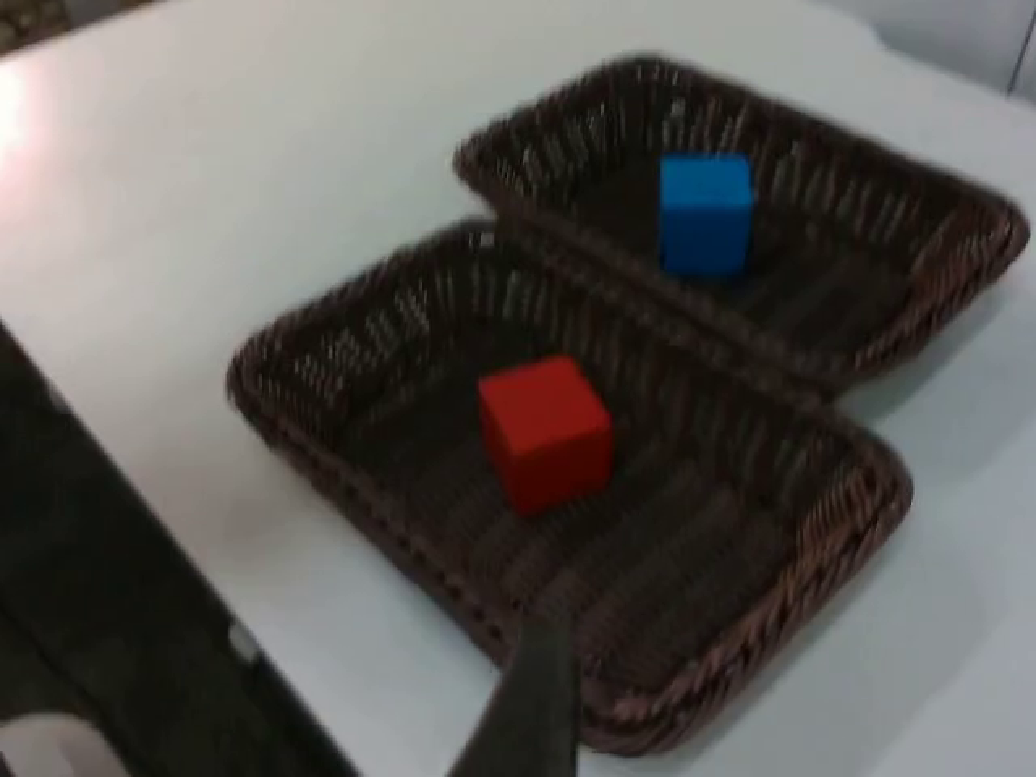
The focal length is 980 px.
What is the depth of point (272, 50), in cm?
83.0
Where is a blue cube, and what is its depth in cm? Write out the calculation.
Pixel: (703, 211)
Edge pixels: (706, 154), (706, 277)
Apparent span = 277 - 154 = 123 px
Real span ≈ 7.0 cm
Depth = focal length · real span / apparent span = 980 · 7.0 / 123 = 55.8 cm
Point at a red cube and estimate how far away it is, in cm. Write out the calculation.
Pixel: (546, 431)
Edge pixels: (523, 365), (572, 497)
Apparent span = √((572 - 523)² + (497 - 365)²) = 141 px
Real span ≈ 6.8 cm
Depth = focal length · real span / apparent span = 980 · 6.8 / 141 = 47.3 cm
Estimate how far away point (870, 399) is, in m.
0.54
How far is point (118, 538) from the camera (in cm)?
137.3
